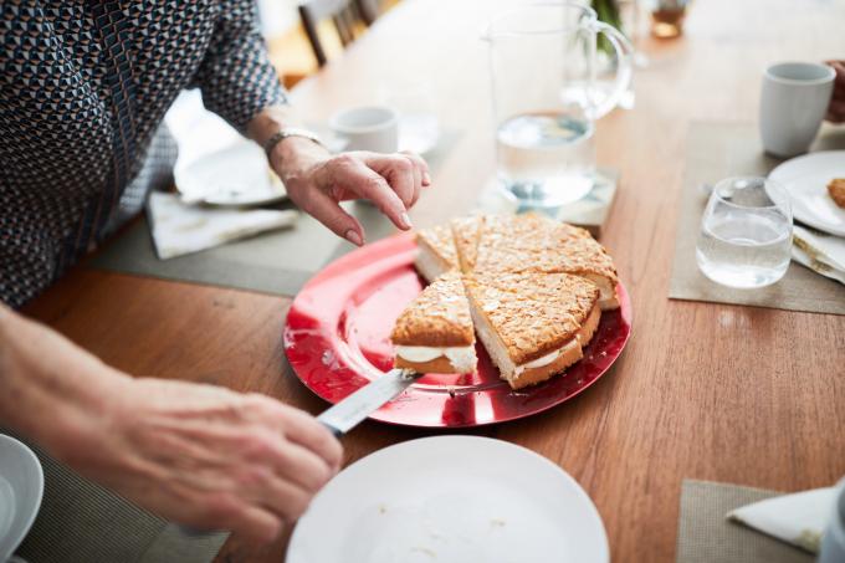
For the white napkin at (205, 224) and the almond topped cake at (506, 296), which is farther from the camera? Tell me briefly. That's the white napkin.
I'm about to grab the almond topped cake at (506, 296). How wide is it, in m? Tell me briefly. Maybe 0.21 metres.
Need the woven placemat at (256, 252)'s length. Report lengths in m. Tell me briefly. Best guess, 0.43 metres.
Which is nearest the camera out of the woven placemat at (256, 252) and the red plate at (364, 348)? Tell me briefly. The red plate, I think.
distance from the red plate at (364, 348) to the almond topped cake at (506, 296), in m? Tell me briefly. My estimate is 0.14 metres.
How far away does the plate in background at (230, 178) sit from the point where this was shot, in m? Tell me briefly. The camera is 1.37 metres from the plate in background at (230, 178).
